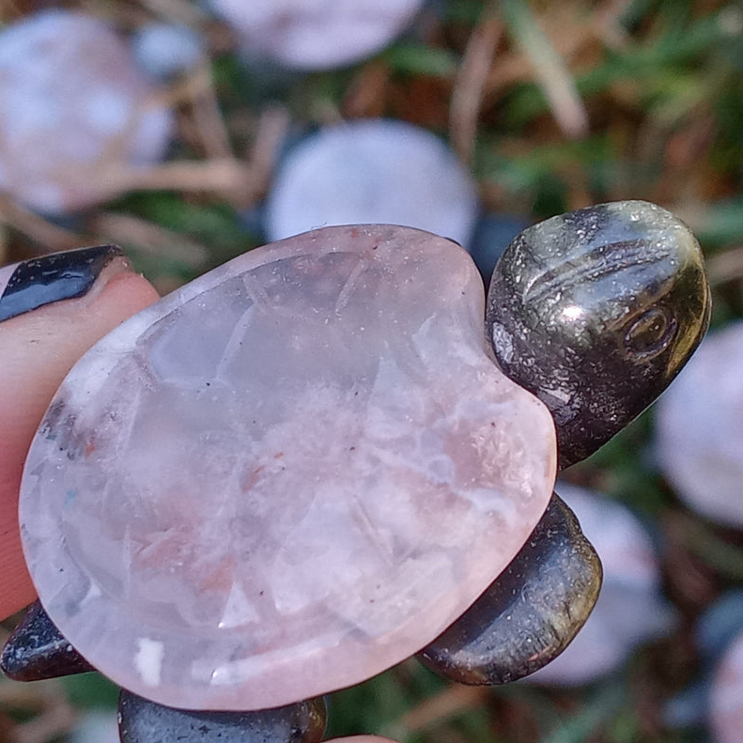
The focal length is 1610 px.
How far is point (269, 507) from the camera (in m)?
0.08
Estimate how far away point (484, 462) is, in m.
0.08
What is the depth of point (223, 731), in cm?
8.5
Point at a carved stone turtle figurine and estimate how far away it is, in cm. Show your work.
Position in the image: (339, 473)
Edges: (7, 670), (697, 256)
Size in pixels = √((697 - 7)² + (670 - 256)²) = 805 px
Real size ≈ 4.1 cm
Distance from the camera = focal length × real size / size in pixels = 1610 × 4.1 / 805 = 8.2 cm
